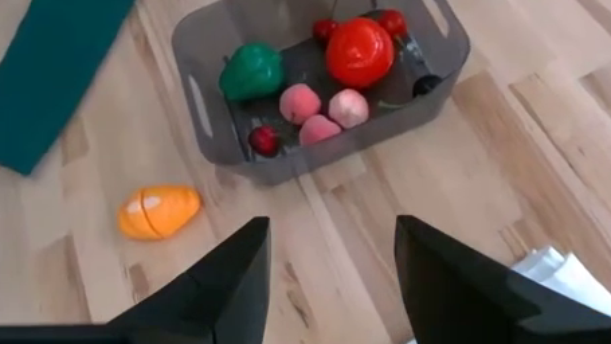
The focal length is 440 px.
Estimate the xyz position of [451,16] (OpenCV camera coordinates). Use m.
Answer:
(0.100, -0.106, 0.296)

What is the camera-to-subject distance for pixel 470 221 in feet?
1.08

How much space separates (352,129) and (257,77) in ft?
0.33

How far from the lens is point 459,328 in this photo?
2.90 inches

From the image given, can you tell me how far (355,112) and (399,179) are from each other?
0.210 ft

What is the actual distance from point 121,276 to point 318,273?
0.561 ft

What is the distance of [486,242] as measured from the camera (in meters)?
0.32

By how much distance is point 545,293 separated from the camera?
67 mm

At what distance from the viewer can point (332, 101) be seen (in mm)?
350

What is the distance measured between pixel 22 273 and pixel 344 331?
0.969ft

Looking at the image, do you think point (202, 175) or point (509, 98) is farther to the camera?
point (202, 175)

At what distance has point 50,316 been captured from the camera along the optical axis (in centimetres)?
37.2

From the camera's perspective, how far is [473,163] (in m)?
0.34

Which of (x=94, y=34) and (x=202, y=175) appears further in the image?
(x=94, y=34)

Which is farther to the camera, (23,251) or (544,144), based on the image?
(23,251)

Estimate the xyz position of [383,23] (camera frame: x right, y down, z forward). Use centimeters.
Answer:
(6.7, -12.7, 37.1)

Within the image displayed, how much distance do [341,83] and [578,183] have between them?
0.630ft

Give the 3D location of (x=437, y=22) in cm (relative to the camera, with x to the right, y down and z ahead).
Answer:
(9.9, -11.3, 32.6)

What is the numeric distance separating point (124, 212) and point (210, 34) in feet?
0.54

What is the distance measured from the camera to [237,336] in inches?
2.82

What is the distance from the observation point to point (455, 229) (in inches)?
12.93

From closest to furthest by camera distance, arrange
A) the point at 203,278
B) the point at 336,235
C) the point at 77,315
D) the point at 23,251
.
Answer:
1. the point at 203,278
2. the point at 336,235
3. the point at 77,315
4. the point at 23,251

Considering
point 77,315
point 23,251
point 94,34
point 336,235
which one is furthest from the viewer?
point 94,34
